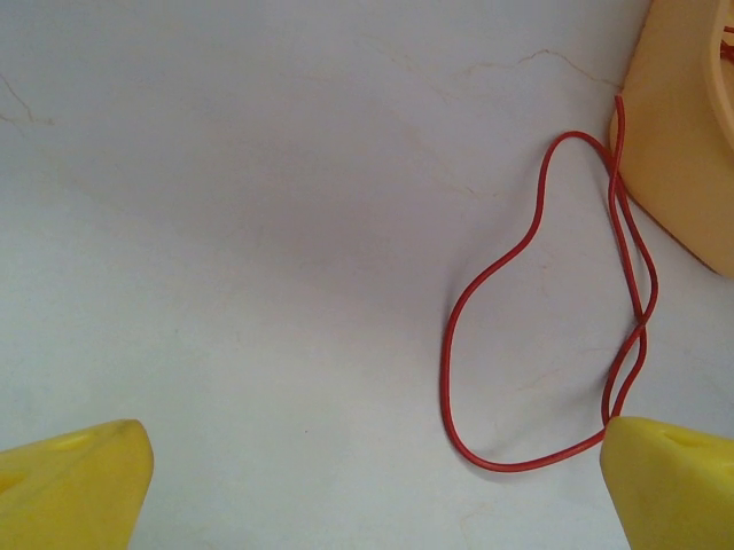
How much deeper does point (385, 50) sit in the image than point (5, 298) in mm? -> Close to 76 mm.
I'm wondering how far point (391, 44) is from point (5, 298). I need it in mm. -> It's about 180 mm.
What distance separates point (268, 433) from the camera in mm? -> It's roughly 150 mm from the lens.
